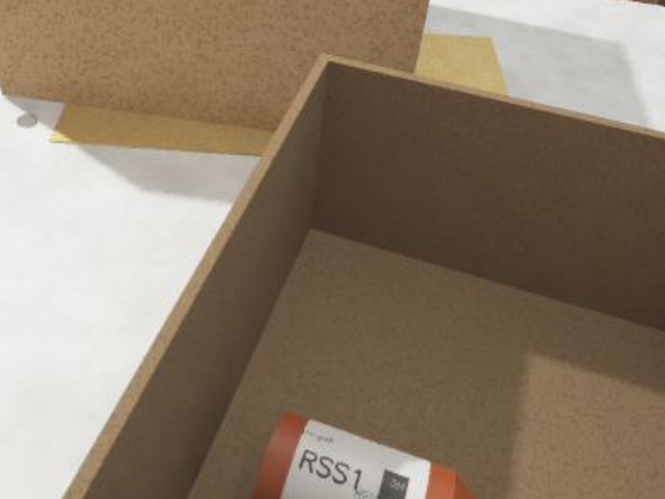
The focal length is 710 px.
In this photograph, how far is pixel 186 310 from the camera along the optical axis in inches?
13.02

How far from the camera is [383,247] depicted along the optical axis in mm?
594

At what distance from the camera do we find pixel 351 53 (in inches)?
24.08

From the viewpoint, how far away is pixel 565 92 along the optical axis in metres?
0.778

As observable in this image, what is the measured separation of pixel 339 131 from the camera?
1.710 ft

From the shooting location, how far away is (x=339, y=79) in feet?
1.601

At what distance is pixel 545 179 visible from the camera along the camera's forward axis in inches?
19.70

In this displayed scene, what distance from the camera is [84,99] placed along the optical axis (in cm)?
67.8

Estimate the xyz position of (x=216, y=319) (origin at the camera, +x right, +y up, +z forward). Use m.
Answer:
(-0.063, -0.038, 0.387)

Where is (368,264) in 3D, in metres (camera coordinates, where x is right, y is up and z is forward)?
(0.028, -0.012, 0.583)

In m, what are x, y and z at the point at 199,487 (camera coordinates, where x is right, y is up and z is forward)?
(-0.082, -0.146, 0.449)

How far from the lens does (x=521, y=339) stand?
55.0 cm
